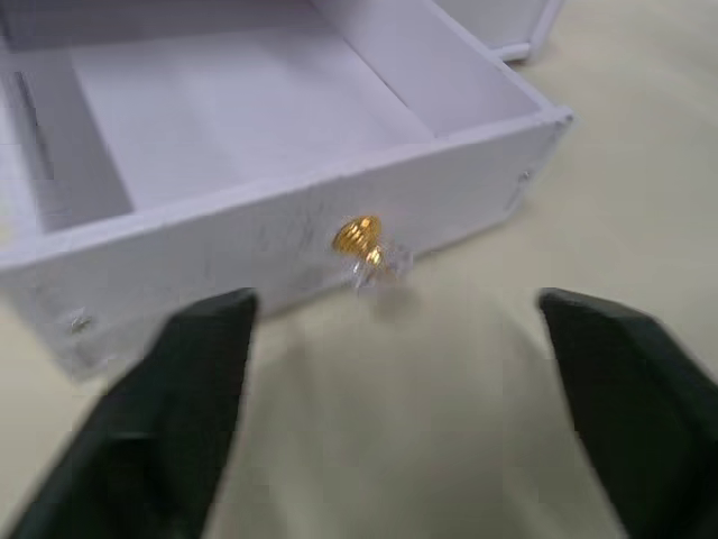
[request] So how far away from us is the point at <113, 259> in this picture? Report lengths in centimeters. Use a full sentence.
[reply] The point at <113, 259> has a depth from the camera of 8.6 cm.
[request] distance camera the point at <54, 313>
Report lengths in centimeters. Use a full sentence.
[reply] From where the picture was taken, the point at <54, 313> is about 9.0 cm away.
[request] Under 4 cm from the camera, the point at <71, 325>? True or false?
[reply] false
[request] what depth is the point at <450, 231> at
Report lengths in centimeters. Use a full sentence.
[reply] The estimated depth of the point at <450, 231> from the camera is 15.3 cm.
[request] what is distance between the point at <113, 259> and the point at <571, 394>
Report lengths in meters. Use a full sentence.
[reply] Measured in 3D, the distance from the point at <113, 259> to the point at <571, 394> is 0.095 m.
